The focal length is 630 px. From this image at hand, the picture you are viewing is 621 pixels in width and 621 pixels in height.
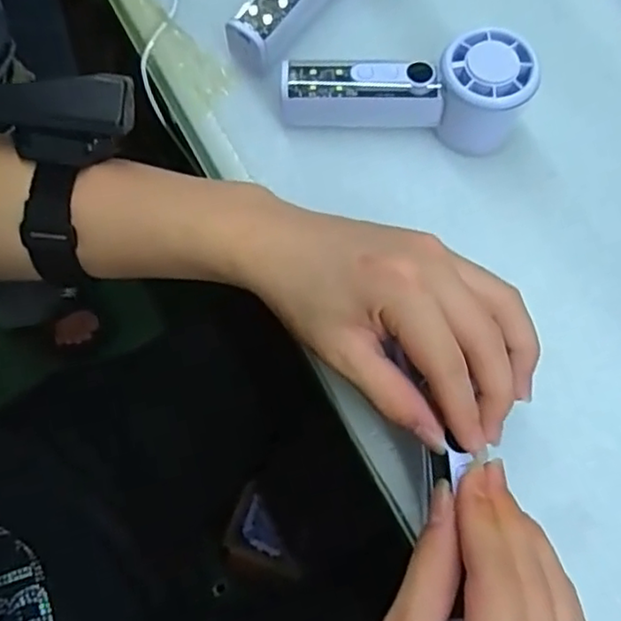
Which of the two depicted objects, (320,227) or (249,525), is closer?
(320,227)

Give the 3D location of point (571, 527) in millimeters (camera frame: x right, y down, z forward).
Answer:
(140, 116, 340)

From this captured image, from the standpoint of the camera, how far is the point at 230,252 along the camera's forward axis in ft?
0.977

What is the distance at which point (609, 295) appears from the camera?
1.260ft

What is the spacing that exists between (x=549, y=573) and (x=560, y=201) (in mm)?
235

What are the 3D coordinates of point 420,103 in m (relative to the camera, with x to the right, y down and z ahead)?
(0.068, -0.128, 0.375)

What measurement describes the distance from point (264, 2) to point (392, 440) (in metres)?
0.282

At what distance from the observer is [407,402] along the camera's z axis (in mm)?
293

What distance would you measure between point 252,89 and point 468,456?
270mm

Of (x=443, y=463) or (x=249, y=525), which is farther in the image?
(x=249, y=525)

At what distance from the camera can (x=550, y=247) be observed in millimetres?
396

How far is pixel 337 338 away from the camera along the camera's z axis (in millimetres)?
292

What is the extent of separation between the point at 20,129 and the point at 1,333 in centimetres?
79.2

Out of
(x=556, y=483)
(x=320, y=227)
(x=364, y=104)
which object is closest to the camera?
(x=320, y=227)

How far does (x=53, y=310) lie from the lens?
102.6cm

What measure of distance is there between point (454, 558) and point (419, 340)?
0.311 feet

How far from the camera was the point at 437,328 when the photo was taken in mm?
269

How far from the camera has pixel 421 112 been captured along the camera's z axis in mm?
383

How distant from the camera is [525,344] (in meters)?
0.295

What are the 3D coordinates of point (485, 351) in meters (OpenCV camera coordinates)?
(0.079, 0.018, 0.282)

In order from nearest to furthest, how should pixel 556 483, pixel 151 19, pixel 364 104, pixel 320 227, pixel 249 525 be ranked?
pixel 320 227
pixel 556 483
pixel 364 104
pixel 151 19
pixel 249 525

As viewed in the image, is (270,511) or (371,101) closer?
(371,101)

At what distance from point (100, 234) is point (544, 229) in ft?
0.889
